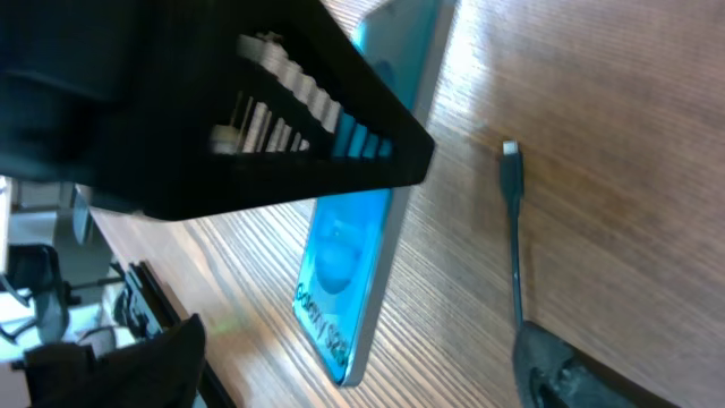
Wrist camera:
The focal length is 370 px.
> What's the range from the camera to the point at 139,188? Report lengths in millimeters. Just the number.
65
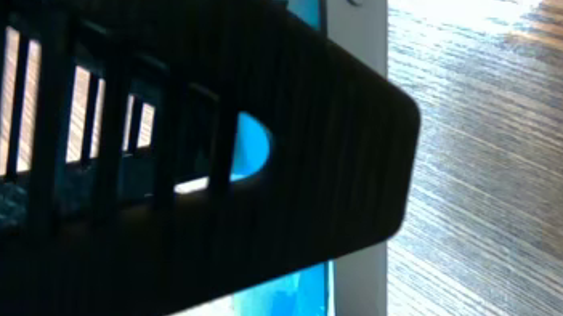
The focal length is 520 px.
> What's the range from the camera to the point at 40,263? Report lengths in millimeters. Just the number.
37
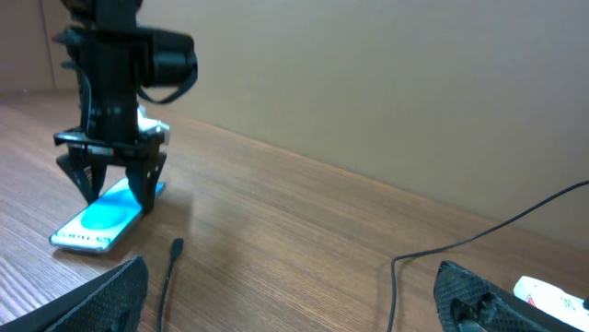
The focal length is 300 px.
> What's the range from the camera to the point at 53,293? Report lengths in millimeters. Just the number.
280
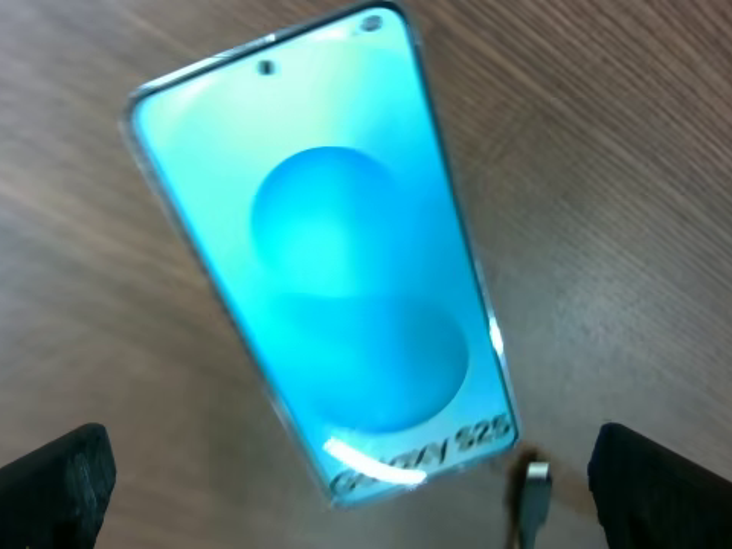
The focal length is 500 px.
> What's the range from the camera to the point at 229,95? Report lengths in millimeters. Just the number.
112
